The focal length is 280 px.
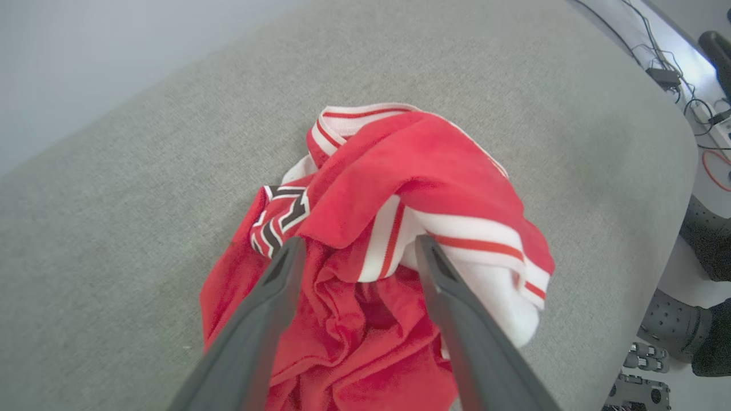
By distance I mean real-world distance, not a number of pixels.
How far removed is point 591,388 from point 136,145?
425 mm

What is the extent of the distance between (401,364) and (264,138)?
18.9 centimetres

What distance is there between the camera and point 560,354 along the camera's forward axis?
0.225m

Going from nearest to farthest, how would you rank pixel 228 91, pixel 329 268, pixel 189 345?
pixel 329 268, pixel 189 345, pixel 228 91

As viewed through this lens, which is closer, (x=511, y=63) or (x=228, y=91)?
(x=228, y=91)

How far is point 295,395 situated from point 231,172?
0.158m

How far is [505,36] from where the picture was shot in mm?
328

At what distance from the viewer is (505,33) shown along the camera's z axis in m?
0.331

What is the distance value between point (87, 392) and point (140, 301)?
0.060 m

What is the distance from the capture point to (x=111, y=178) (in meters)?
0.206

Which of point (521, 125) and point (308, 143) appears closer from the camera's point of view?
point (308, 143)

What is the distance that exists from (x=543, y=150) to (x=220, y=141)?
0.301 meters

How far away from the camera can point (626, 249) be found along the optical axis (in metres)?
0.273

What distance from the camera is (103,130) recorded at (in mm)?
222

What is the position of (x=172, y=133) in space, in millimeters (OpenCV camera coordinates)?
(-156, -52, 224)

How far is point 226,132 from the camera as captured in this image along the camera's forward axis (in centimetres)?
22.8

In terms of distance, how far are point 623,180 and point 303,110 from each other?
1.136ft

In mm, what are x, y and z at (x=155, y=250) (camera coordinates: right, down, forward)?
(-144, 37, 189)

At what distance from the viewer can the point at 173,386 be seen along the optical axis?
16.4cm

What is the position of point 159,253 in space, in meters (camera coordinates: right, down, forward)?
(-0.141, 0.039, 0.189)

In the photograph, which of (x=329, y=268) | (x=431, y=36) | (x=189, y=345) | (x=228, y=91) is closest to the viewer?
(x=329, y=268)

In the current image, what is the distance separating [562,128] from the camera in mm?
295
